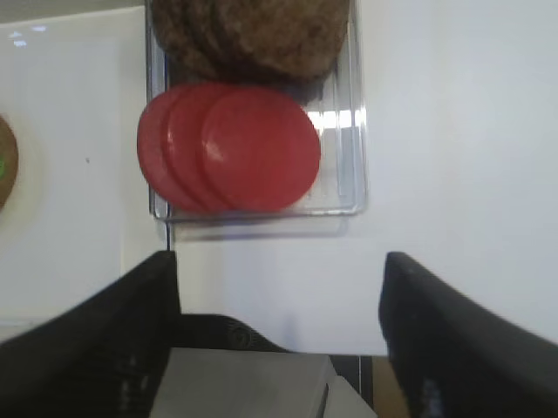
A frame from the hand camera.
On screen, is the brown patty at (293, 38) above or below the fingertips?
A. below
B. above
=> B. above
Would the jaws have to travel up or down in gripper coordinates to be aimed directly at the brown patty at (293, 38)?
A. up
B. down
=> A. up
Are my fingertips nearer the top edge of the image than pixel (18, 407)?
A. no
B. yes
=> B. yes
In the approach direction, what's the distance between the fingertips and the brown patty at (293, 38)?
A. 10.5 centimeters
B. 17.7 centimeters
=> B. 17.7 centimeters
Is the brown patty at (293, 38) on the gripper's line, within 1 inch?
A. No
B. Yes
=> A. No
